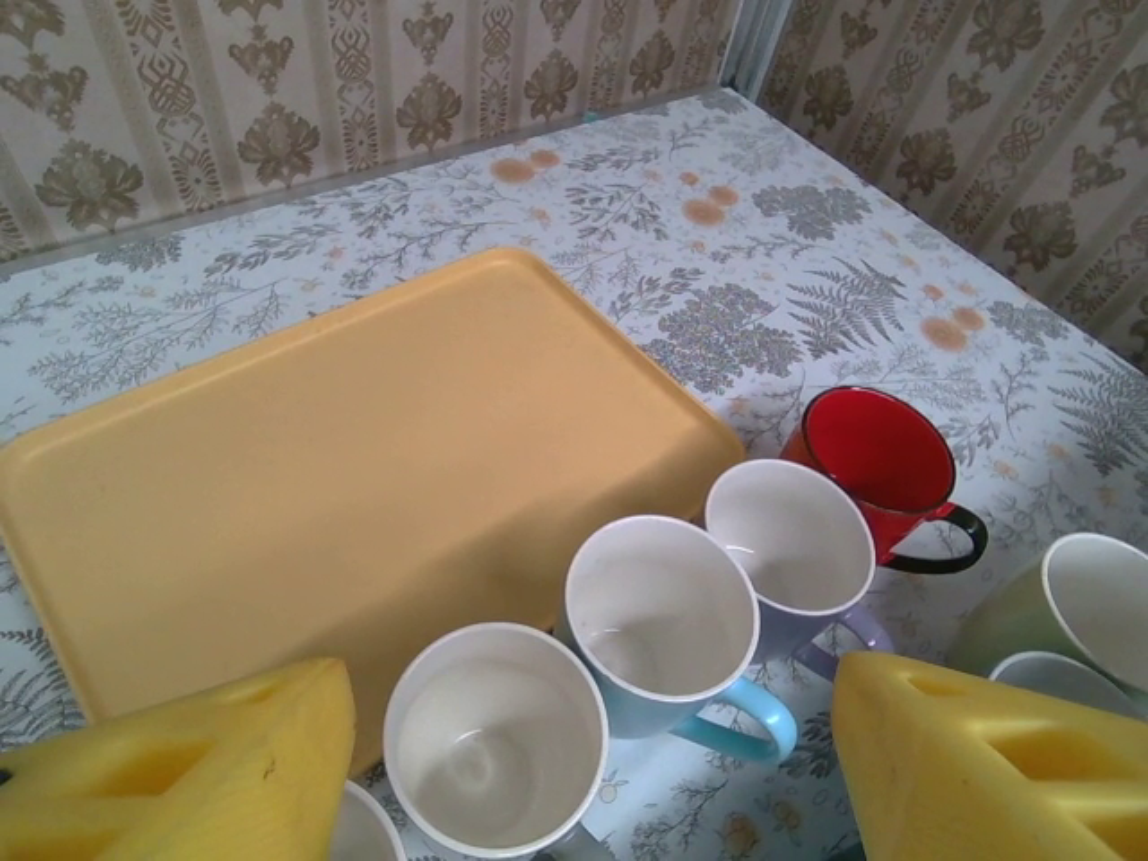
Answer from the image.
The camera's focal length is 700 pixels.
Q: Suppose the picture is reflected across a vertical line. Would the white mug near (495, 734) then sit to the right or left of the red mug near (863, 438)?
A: right
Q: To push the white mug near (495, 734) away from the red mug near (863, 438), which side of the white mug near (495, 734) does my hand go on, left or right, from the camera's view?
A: right
